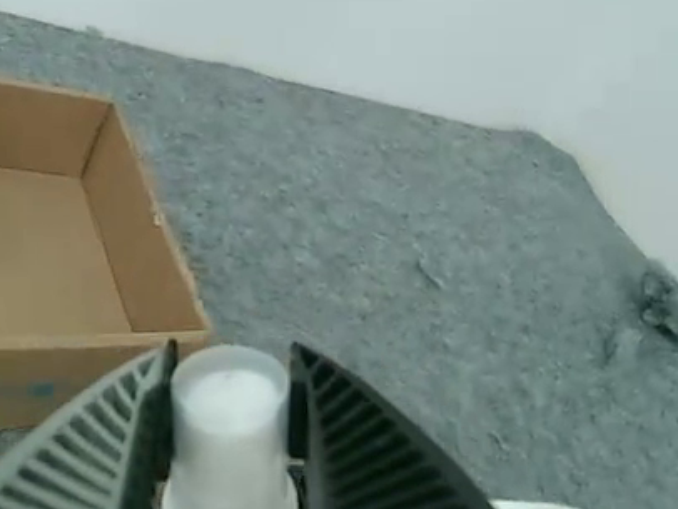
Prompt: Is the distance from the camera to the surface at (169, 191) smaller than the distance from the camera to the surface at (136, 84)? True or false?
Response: true

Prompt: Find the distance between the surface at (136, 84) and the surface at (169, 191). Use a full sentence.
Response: Measured in 3D, the distance from the surface at (136, 84) to the surface at (169, 191) is 10.6 centimeters.

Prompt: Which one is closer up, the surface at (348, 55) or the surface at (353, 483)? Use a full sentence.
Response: Comparing how far the surface at (348, 55) and the surface at (353, 483) are from the camera, the nearer is the surface at (353, 483).

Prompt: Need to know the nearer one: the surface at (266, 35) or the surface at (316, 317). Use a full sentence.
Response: In the comparison between the surface at (266, 35) and the surface at (316, 317), the closer to the camera is the surface at (316, 317).

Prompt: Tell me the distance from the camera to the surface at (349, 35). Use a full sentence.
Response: The camera is separated from the surface at (349, 35) by 61.7 centimeters.

